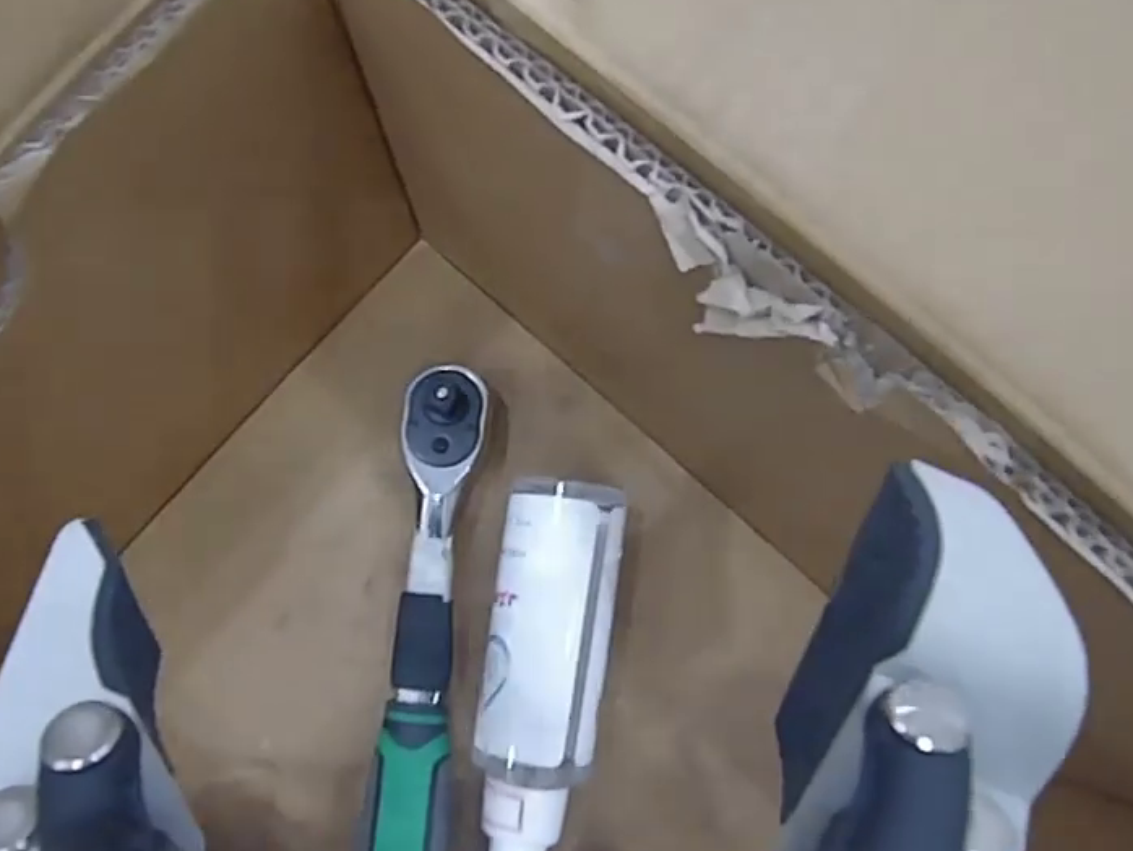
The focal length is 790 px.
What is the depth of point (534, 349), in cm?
29.7
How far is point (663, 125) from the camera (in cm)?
13.9
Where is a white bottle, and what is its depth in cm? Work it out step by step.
Location: (549, 630)
Edges: (479, 691), (598, 707)
Size in pixels = sqrt((598 - 479)**2 + (707 - 691)**2) = 120 px
True size ~ 3.8 cm
Depth = focal length * true size / size in pixels = 790 * 3.8 / 120 = 25.0 cm
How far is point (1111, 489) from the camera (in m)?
0.127
